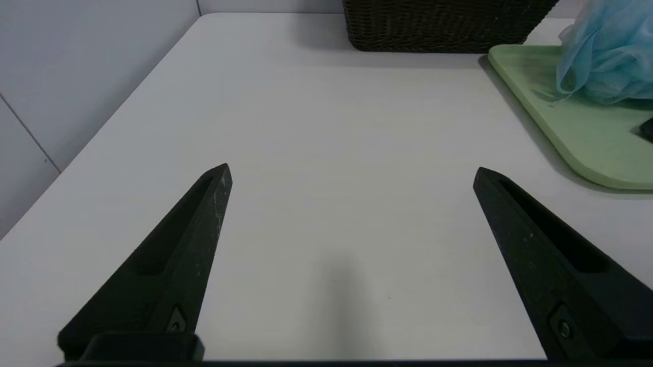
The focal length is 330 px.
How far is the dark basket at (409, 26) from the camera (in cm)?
42.5
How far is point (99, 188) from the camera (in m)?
0.258
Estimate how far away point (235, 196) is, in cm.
25.3
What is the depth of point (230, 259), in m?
0.213
